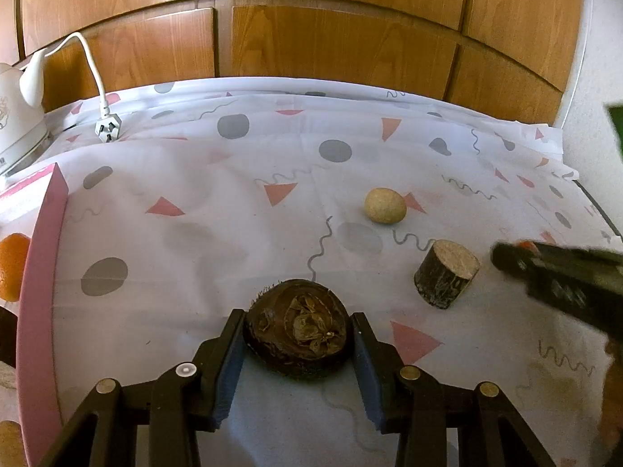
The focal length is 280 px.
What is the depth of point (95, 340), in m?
0.099
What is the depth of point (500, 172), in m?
0.275
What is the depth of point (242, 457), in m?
0.077
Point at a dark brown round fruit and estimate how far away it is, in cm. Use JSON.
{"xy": [298, 326], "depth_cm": 10.1}
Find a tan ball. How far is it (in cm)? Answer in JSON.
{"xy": [385, 207], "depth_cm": 17.3}
